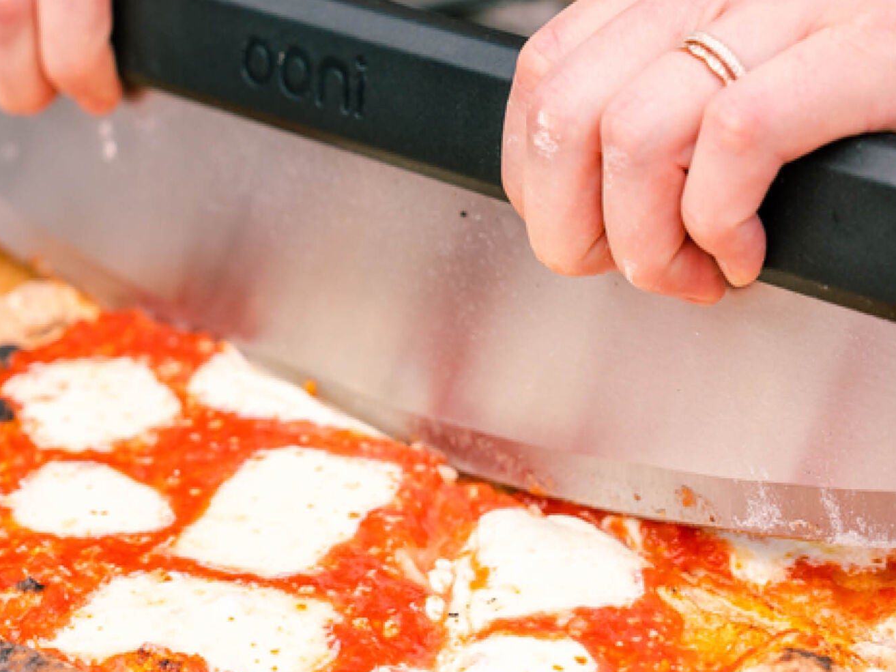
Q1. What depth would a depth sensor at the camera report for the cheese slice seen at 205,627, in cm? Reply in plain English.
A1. Looking through the camera, the cheese slice seen at 205,627 is about 70.9 centimeters away.

